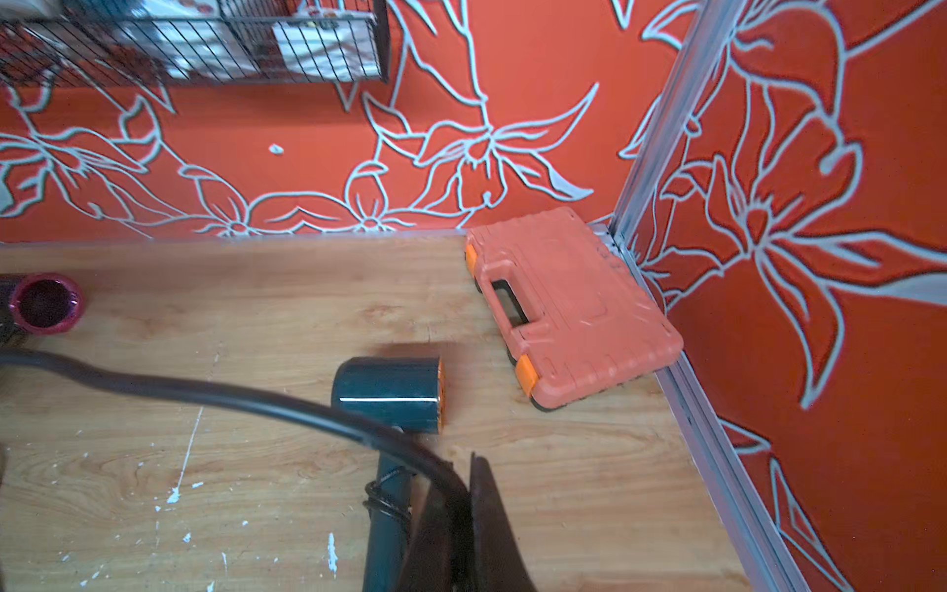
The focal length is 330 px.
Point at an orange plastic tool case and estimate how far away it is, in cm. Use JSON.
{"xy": [593, 336], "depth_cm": 38.8}
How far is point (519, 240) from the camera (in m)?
0.49
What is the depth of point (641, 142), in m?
0.53
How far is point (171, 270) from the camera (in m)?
0.52
